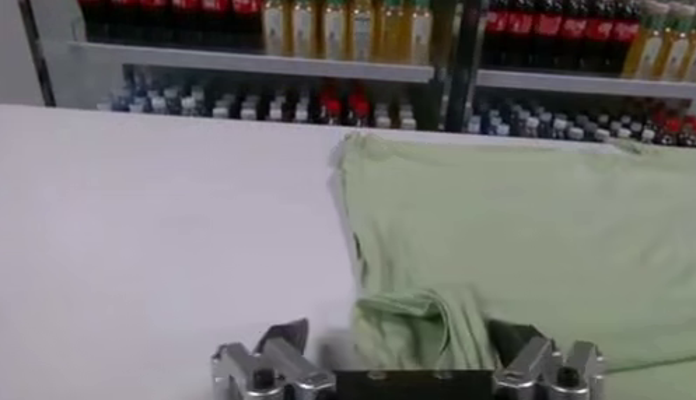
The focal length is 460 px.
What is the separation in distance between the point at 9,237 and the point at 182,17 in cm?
97.3

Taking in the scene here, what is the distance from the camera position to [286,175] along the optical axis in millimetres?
407

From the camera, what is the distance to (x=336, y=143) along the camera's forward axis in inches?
18.81

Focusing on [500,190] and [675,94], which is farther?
[675,94]

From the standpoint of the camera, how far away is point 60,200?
0.35 m

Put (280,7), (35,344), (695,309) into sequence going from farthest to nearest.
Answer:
(280,7) > (695,309) > (35,344)

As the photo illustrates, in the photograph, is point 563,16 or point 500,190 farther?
point 563,16

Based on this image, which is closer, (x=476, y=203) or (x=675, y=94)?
(x=476, y=203)

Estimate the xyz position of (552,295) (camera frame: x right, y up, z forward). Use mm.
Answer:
(130, -61, 284)

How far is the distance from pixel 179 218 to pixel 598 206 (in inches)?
13.55

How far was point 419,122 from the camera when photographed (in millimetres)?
1311

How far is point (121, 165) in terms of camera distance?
1.331ft

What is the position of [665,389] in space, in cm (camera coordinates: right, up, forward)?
(16.1, -9.6, 21.9)

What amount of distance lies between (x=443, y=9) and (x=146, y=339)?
1080 mm

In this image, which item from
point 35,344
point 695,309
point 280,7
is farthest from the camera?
point 280,7

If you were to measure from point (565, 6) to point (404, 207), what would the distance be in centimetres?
106.2

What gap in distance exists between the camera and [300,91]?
1.41 m

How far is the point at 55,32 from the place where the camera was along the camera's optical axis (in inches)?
43.66

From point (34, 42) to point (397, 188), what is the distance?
1051 mm

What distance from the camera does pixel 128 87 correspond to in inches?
53.36

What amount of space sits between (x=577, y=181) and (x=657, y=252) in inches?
4.50

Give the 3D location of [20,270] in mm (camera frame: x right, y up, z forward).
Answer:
(-192, -42, 278)

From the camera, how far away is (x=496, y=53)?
120.0cm
